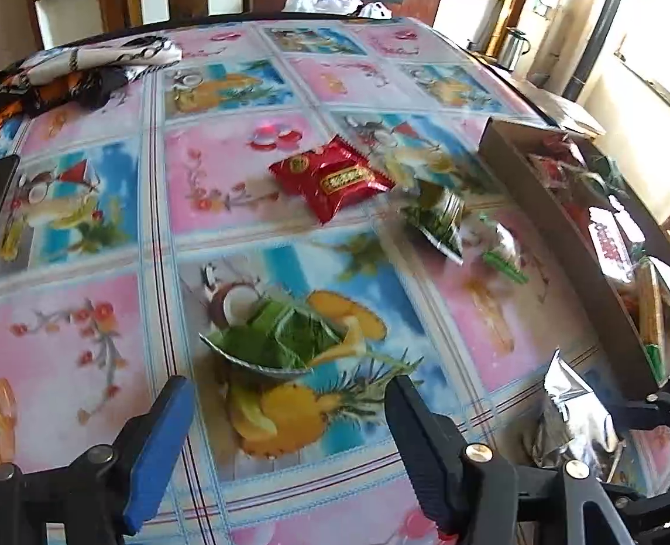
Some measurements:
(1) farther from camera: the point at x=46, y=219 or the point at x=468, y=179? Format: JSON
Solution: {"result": "point at x=468, y=179"}
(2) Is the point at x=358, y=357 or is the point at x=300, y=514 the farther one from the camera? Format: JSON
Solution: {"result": "point at x=358, y=357"}
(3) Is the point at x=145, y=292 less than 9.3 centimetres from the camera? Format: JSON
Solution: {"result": false}
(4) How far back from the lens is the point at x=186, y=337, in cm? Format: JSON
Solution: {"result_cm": 17.3}
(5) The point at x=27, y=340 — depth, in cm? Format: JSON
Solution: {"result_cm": 14.8}
